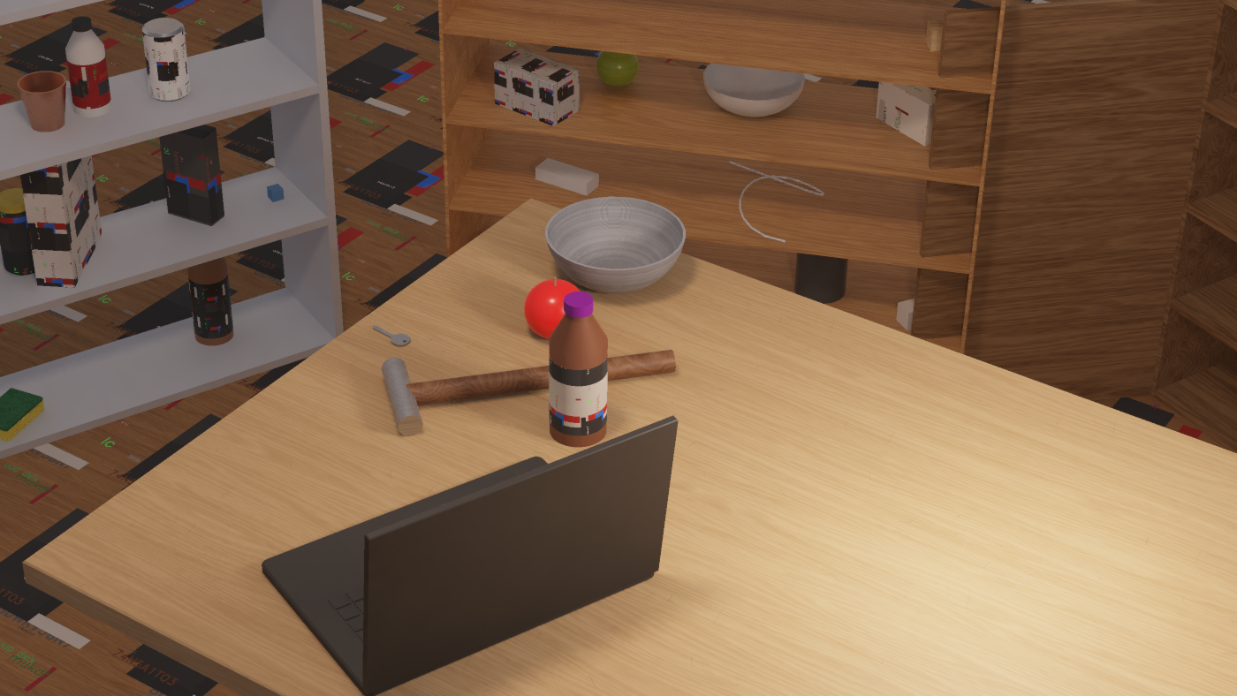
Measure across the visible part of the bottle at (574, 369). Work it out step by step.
True size ≈ 6.0 cm
Opposite edges: (549, 369), (607, 369)
Apparent size = 607 - 549 = 58 px
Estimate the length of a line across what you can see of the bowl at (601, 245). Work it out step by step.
True size ≈ 15.6 cm
Opposite edges: (548, 245), (682, 245)
Apparent size = 682 - 548 = 134 px
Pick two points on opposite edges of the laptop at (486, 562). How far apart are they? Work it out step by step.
True size ≈ 35.8 cm
Opposite edges: (311, 630), (668, 493)
Apparent size = √((668 - 311)² + (630 - 493)²) = 382 px
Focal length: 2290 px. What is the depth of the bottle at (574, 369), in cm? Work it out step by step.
Depth = focal length × true size / apparent size = 2290 × 6.0 / 58 = 236.9 cm
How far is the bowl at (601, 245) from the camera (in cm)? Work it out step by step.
Depth = focal length × true size / apparent size = 2290 × 15.6 / 134 = 266.6 cm
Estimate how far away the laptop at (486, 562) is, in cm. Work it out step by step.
Depth = focal length × true size / apparent size = 2290 × 35.8 / 382 = 214.6 cm
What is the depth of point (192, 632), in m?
2.154
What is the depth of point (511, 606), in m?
2.122
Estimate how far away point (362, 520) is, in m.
2.296
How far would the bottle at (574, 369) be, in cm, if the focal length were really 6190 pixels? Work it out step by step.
Depth = focal length × true size / apparent size = 6190 × 6.0 / 58 = 640.3 cm
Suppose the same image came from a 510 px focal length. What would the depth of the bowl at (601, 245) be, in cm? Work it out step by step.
Depth = focal length × true size / apparent size = 510 × 15.6 / 134 = 59.4 cm
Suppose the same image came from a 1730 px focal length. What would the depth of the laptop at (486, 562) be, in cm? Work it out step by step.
Depth = focal length × true size / apparent size = 1730 × 35.8 / 382 = 162.1 cm
